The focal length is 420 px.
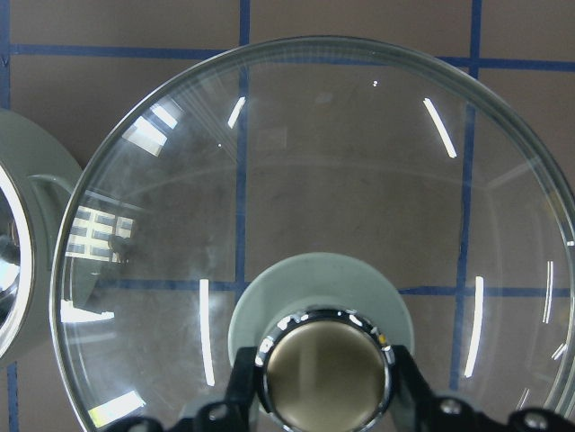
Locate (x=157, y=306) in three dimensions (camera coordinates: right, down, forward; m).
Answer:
(-0.075, 0.052, 0.231)

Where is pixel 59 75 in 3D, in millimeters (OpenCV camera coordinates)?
(-237, -140, 420)

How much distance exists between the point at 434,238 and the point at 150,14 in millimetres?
367

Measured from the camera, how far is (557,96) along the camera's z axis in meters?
0.432

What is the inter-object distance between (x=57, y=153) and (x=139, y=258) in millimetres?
213

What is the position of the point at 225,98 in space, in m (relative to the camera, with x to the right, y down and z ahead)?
(-0.032, -0.054, 0.196)

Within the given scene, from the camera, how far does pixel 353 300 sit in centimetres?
15.2

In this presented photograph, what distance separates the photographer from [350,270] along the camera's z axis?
153 millimetres

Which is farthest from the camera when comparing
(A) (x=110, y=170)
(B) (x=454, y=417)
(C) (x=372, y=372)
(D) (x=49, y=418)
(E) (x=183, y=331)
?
(D) (x=49, y=418)

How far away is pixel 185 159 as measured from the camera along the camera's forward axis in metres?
0.212

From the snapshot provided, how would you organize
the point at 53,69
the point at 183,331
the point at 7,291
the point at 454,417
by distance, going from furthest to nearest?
the point at 53,69, the point at 7,291, the point at 183,331, the point at 454,417

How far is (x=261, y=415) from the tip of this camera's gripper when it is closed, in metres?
0.029

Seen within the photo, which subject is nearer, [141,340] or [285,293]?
[285,293]

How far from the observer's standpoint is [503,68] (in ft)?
1.406

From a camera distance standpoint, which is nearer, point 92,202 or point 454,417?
point 454,417

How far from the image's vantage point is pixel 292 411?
0.129 m

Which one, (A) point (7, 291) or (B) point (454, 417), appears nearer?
(B) point (454, 417)

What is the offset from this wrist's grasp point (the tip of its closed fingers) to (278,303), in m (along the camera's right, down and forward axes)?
(-0.016, -0.027, -0.009)

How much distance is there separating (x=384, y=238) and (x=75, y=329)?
0.992ft

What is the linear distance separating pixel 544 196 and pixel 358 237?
22.5 cm

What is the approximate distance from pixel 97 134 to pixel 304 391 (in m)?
0.385

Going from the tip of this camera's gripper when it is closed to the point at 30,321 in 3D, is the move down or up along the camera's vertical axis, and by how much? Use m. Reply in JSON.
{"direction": "down", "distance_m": 0.023}

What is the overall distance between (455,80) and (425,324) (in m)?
0.320

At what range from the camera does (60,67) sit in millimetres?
419

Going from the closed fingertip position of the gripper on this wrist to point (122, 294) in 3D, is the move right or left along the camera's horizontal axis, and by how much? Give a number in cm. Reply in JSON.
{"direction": "left", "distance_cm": 9.8}

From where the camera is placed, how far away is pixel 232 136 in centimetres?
22.0

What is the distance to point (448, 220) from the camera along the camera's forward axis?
41.3cm
